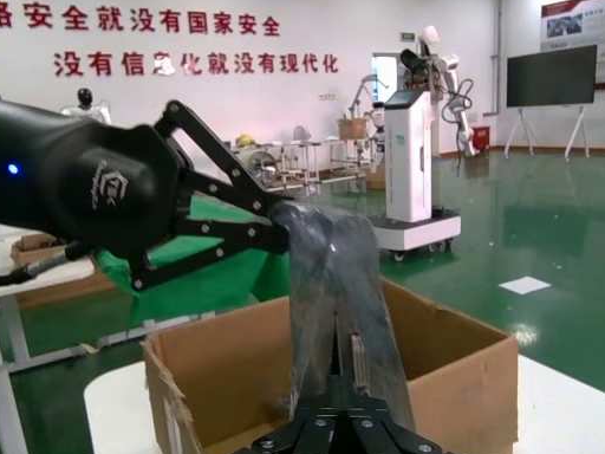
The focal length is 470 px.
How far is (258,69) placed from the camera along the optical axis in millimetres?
5730

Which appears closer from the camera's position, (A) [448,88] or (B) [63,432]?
(B) [63,432]

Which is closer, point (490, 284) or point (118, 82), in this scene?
point (490, 284)

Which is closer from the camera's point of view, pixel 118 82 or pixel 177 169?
pixel 177 169

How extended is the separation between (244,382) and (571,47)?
23.269 feet

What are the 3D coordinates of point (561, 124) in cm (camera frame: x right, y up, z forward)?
(361.2, 142.4, 630.7)

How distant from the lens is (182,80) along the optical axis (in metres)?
5.406

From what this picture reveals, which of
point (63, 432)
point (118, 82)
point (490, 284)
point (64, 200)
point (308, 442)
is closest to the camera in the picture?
point (308, 442)

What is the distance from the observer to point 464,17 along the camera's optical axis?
22.150 feet

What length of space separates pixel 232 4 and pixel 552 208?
165.49 inches

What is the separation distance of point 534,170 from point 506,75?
5.662ft

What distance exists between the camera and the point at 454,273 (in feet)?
9.737

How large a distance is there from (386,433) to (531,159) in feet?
24.116

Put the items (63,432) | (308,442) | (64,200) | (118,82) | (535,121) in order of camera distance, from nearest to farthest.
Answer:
(308,442), (64,200), (63,432), (118,82), (535,121)

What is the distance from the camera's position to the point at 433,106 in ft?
10.751

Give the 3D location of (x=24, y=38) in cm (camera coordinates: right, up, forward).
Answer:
(-281.6, 190.7, 465.7)

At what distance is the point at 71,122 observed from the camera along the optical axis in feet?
0.817

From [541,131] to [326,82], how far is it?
3.185 meters

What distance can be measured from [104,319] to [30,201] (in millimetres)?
2748

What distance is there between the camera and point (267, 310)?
1.904 feet

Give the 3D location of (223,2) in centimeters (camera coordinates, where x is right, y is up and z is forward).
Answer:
(-93.2, 265.6, 543.4)

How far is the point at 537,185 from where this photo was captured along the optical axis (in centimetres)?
510.1

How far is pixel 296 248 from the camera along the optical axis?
0.189m
